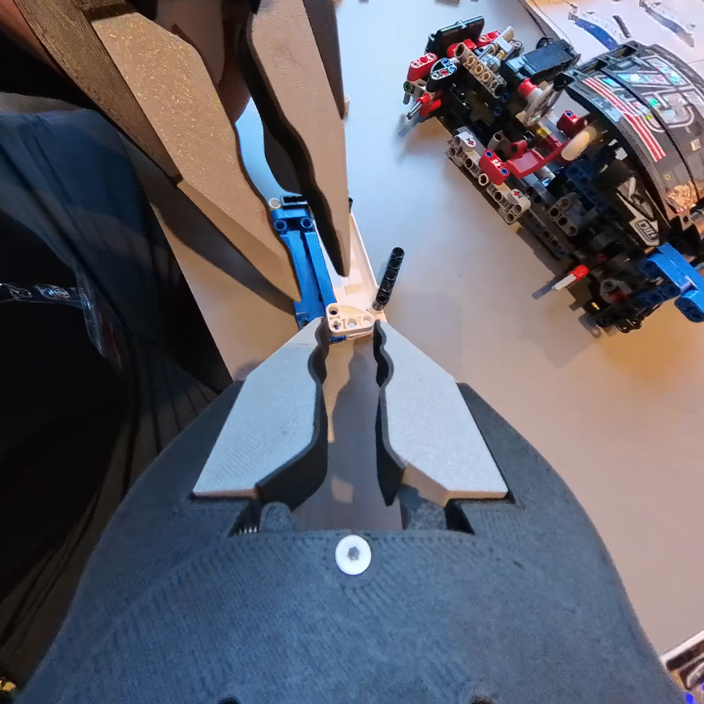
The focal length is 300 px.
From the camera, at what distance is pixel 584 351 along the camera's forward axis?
0.604ft

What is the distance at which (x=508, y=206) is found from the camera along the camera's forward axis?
0.20 metres

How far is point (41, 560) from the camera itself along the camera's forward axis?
0.19 metres

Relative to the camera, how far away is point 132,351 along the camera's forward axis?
25.1cm

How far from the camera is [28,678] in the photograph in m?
0.19

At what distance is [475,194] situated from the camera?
21.1 cm

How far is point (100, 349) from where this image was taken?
0.22 metres

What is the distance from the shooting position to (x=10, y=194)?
0.844ft

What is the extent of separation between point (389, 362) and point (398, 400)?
20mm

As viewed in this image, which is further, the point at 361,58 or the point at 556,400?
the point at 361,58

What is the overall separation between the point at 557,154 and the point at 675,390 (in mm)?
160

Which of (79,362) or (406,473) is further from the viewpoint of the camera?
(79,362)

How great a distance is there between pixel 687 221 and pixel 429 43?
202 millimetres

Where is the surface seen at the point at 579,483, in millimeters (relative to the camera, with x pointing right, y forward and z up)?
(124, 161, -72)

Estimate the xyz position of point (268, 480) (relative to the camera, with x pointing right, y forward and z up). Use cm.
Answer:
(-1.9, 6.5, -2.8)

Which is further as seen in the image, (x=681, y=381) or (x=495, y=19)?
(x=495, y=19)

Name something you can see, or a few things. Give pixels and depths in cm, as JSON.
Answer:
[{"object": "half-built car", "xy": [571, 164], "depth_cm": 16.4}]

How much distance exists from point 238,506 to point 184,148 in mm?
113
